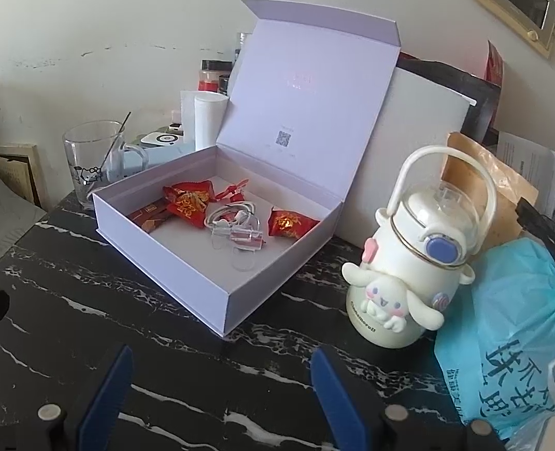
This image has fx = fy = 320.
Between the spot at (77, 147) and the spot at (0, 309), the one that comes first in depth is the spot at (0, 309).
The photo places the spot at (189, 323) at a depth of 28.2cm.
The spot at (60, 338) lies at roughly 23.1cm from the camera.
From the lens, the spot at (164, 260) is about 28.4cm away.
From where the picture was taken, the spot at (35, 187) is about 81.6cm away.
